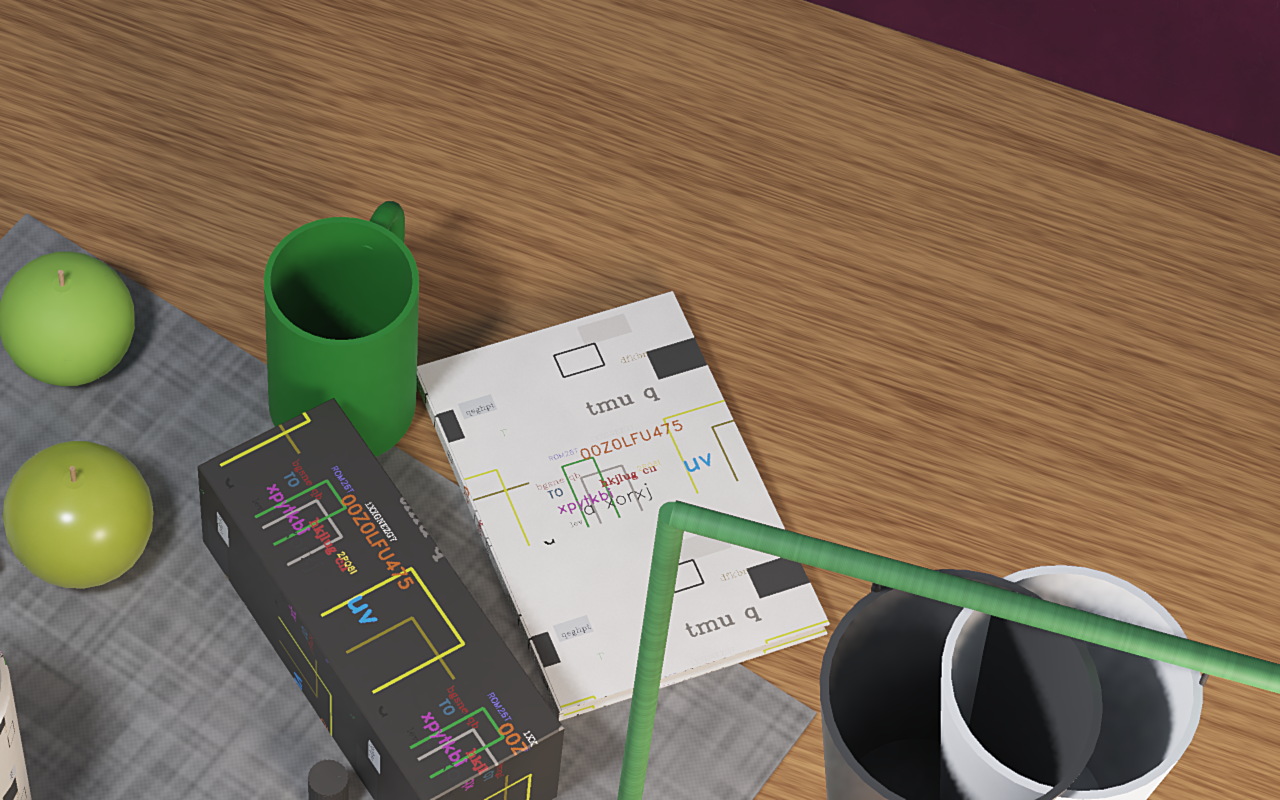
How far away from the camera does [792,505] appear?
170.0cm

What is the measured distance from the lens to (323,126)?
179.8cm

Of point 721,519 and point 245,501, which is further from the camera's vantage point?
point 245,501

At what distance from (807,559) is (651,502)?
0.526 meters

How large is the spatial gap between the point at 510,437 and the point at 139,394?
0.179m

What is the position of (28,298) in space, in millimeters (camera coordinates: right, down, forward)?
(-284, -47, 1663)

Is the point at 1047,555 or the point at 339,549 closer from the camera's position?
the point at 339,549

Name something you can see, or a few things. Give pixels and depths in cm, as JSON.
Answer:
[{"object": "mug", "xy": [345, 302], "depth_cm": 169.6}, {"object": "book", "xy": [593, 489], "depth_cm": 168.2}]

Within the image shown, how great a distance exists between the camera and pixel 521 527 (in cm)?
166.9

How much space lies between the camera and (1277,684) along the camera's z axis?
1.143 metres

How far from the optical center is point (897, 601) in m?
1.176

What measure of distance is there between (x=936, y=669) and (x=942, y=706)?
1.73 inches

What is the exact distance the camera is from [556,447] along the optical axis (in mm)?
1693

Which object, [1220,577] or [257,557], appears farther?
[1220,577]

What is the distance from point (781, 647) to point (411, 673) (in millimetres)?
192

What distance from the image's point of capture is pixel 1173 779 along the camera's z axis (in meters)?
1.637

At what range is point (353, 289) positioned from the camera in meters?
1.686

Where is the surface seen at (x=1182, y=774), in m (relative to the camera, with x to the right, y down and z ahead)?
(0.249, 0.172, 1.638)
